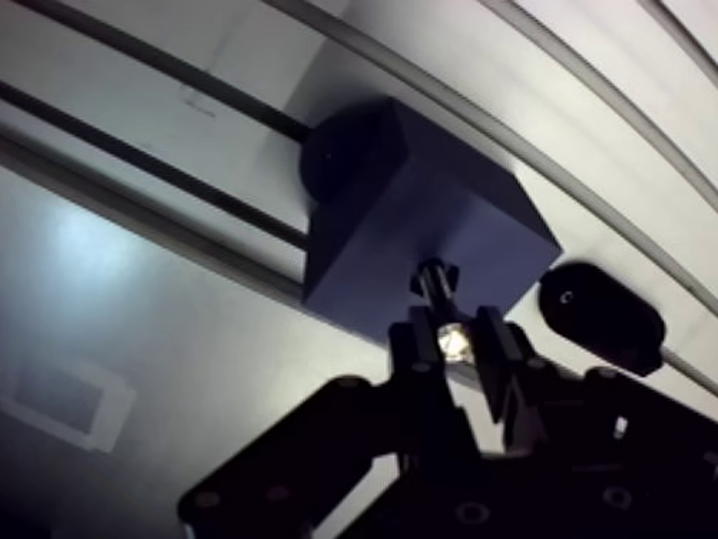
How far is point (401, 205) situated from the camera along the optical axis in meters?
0.191

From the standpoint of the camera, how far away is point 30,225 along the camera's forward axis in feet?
0.823

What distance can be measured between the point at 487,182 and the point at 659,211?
133mm

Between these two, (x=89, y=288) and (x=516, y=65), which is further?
(x=89, y=288)

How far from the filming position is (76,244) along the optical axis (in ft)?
0.850

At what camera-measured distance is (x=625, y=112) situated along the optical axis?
25.1cm

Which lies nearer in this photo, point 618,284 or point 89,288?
point 89,288

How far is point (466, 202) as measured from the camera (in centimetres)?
19.2

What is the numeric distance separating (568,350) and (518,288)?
0.451 ft

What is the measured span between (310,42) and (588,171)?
15.1 centimetres

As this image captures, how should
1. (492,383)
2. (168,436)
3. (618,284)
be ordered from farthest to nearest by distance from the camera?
1. (168,436)
2. (618,284)
3. (492,383)

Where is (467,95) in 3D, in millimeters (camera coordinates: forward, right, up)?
(239, 50, 79)

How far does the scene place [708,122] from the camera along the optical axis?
0.803 ft

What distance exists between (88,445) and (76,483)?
64mm

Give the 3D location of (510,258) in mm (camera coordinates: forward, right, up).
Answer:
(205, 58, 4)

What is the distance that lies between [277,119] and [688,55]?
0.210 metres

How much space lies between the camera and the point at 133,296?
27.9cm

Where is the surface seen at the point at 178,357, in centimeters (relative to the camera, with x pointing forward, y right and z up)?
(30.5, -10.5, -5.1)

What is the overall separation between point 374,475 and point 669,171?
28.3 centimetres

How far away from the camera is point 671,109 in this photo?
0.242 meters

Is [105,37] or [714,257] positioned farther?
[714,257]

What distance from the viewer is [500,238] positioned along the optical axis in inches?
7.90

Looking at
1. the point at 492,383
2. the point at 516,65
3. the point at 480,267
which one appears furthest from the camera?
the point at 516,65
